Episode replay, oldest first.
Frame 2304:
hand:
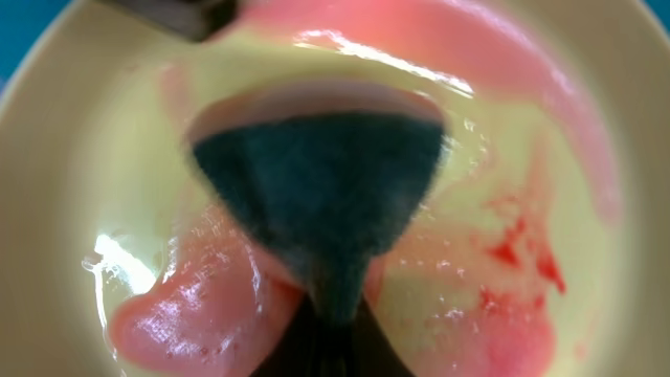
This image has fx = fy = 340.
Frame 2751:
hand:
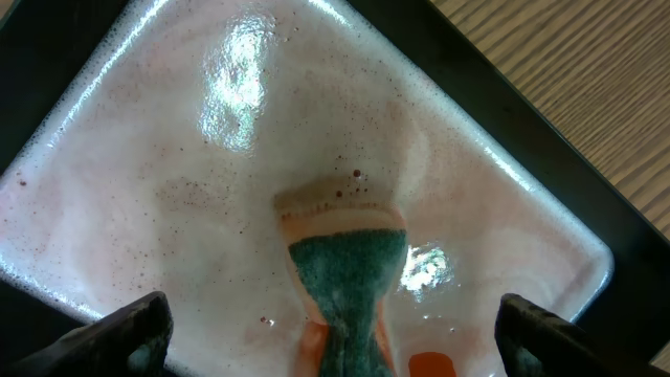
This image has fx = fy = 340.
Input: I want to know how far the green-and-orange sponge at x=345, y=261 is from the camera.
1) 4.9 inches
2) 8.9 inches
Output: 1
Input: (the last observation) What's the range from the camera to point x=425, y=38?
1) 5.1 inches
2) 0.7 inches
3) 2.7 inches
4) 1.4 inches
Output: 1
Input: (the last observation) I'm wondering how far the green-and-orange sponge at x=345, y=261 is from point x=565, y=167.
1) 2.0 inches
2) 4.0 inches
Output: 2
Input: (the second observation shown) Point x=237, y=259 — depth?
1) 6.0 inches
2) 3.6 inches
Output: 1
